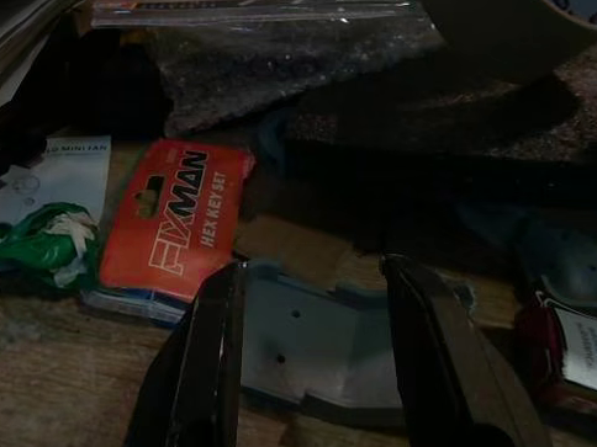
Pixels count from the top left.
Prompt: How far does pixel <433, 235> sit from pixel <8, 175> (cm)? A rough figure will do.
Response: Straight line: 17cm.

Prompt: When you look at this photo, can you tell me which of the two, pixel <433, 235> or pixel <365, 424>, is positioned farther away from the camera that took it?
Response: The more distant is pixel <433, 235>.

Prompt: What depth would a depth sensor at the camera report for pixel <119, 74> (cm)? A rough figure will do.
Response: Its depth is about 21cm.

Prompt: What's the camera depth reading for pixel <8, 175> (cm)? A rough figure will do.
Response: Pixel <8, 175> sits about 20cm away.

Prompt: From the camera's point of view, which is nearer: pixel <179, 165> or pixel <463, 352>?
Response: Pixel <463, 352> is closest.

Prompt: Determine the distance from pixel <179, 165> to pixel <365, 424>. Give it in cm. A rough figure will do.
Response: Around 12cm.

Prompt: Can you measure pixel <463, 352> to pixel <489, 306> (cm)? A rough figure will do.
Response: 10cm

